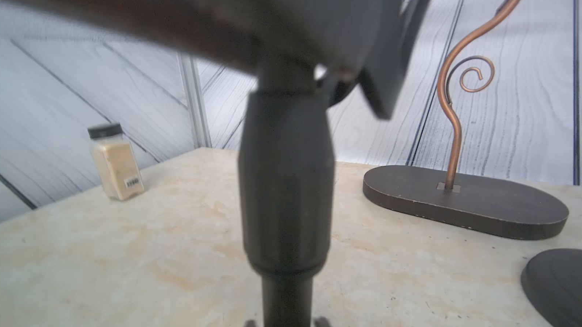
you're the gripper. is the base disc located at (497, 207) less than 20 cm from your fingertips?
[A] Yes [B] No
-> [B] No
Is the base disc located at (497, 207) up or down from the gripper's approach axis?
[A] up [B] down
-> [B] down
